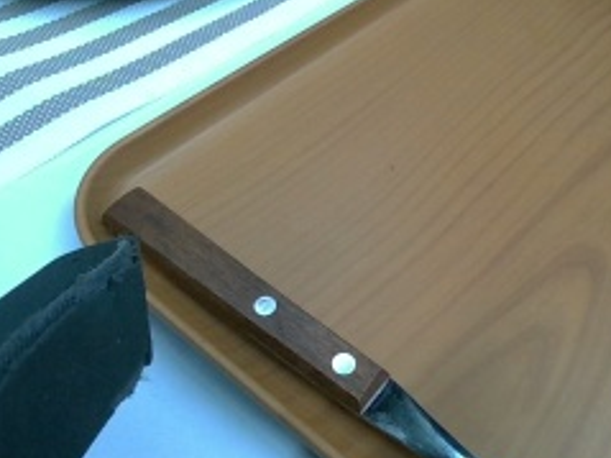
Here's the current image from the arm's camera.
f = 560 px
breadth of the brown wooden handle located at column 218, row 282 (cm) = 1.5
